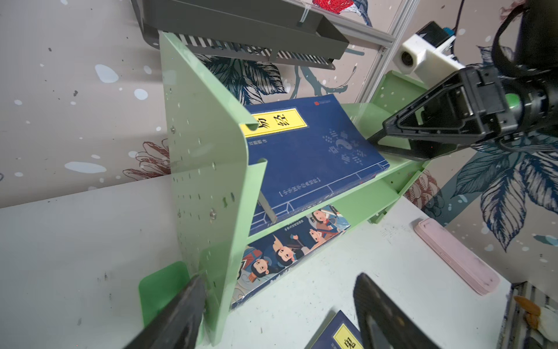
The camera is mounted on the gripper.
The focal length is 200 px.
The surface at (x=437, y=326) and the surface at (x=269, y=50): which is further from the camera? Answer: surface at (x=437, y=326)
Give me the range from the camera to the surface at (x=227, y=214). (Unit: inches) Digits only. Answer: 5.4
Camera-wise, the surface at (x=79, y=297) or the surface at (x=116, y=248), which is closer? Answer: surface at (x=79, y=297)
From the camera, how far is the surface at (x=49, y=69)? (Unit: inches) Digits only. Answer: 12.9
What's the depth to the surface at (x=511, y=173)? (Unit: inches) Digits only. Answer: 21.8
